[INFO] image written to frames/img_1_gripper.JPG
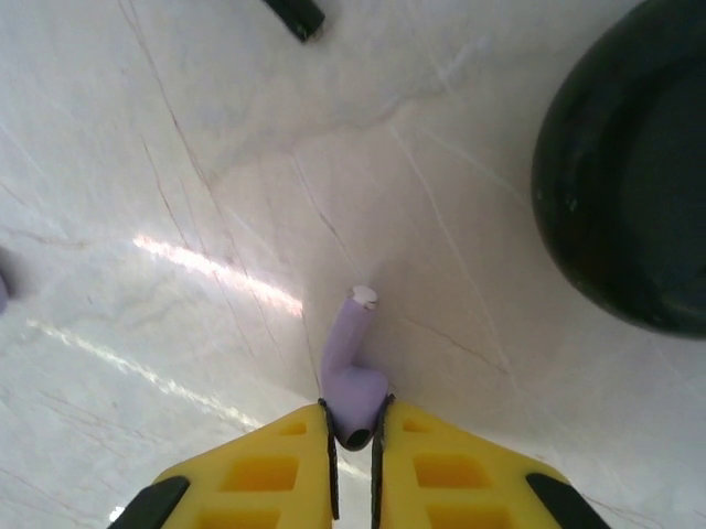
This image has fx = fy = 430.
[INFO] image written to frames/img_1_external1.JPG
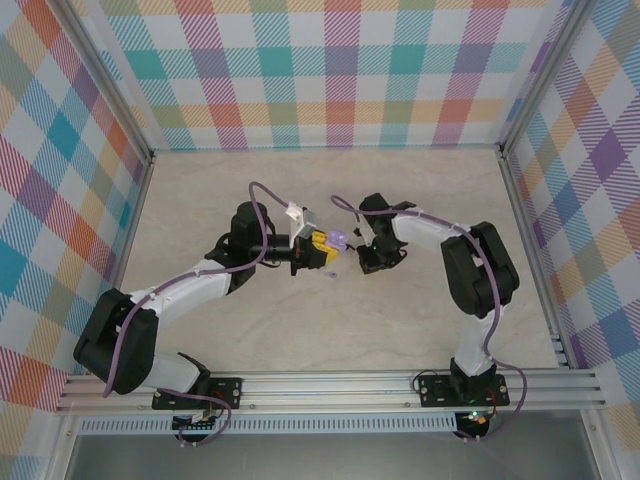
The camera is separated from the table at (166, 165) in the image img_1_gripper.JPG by 8.6cm.
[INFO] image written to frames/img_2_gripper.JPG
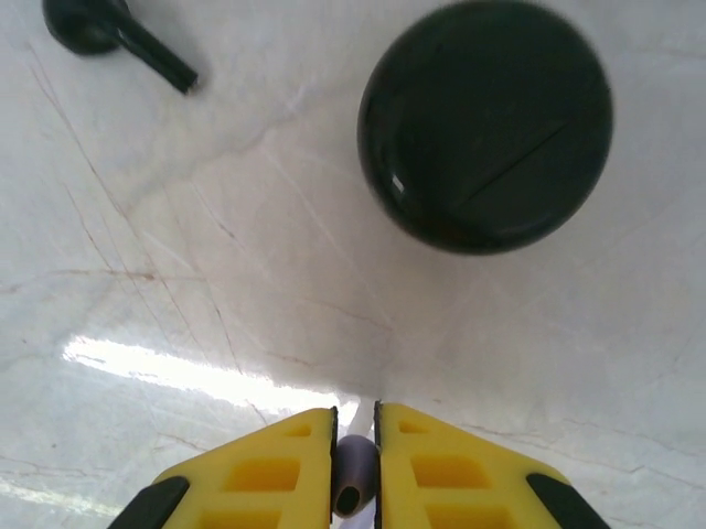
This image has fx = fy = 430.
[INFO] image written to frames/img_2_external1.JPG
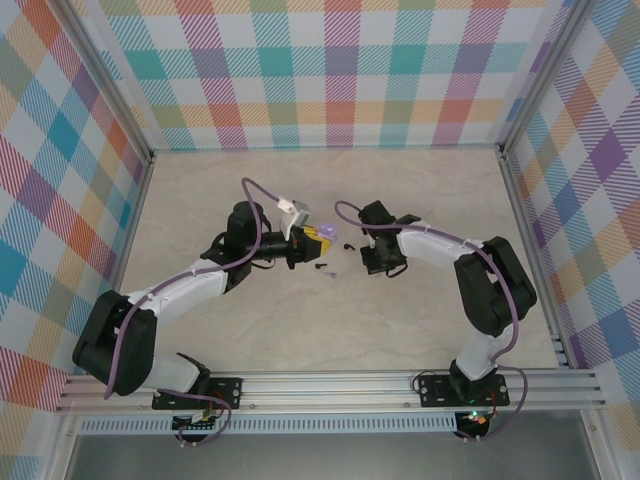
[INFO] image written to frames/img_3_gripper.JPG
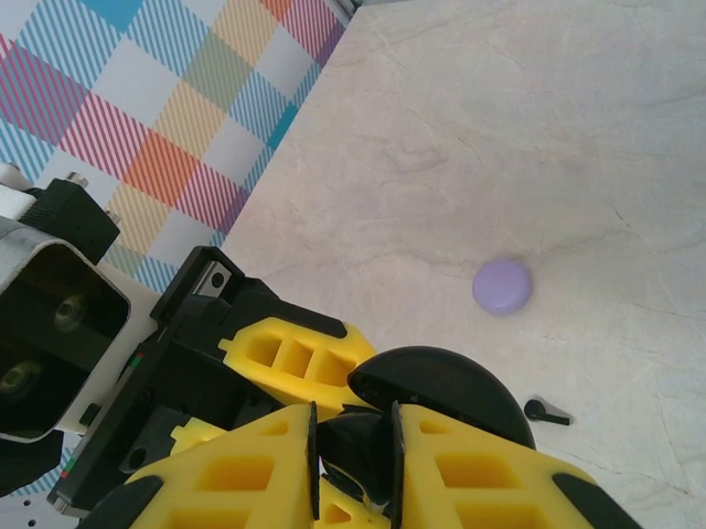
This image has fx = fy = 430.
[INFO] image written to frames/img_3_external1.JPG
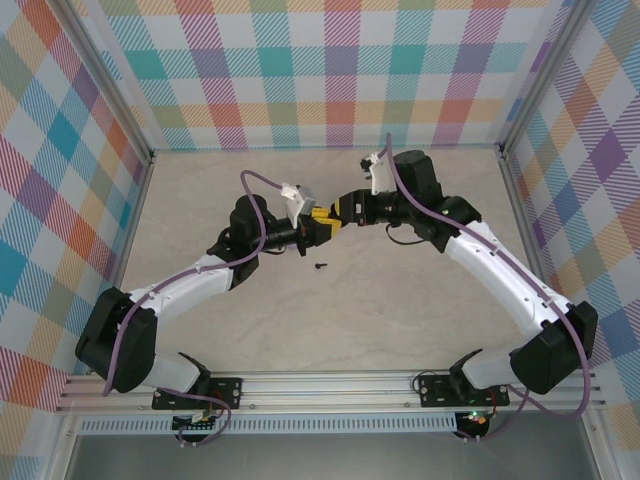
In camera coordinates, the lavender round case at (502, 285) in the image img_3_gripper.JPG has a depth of 37.0cm.
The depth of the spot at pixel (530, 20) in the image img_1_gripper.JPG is 6.5cm.
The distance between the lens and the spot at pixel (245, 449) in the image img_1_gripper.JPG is 7.0cm.
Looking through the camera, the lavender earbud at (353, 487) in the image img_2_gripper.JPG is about 7.5cm away.
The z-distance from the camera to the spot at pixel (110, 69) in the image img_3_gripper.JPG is 57.7cm.
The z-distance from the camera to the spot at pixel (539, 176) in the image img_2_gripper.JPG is 8.1cm.
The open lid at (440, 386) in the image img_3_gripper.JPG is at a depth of 10.0cm.
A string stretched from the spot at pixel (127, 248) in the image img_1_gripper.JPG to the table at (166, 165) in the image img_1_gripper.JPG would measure 2.3cm.
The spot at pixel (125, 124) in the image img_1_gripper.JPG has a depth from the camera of 8.4cm.
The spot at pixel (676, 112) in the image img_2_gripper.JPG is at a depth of 9.6cm.
